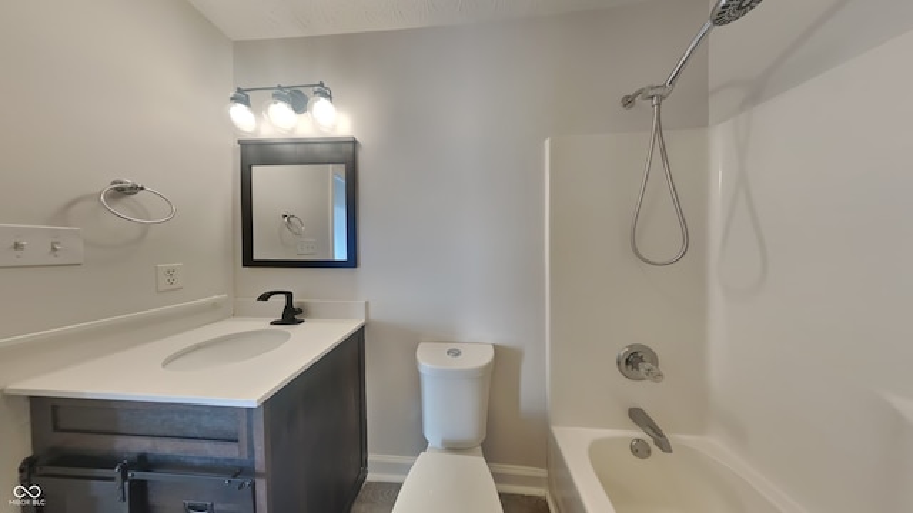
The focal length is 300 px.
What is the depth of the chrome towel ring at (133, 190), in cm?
105.0
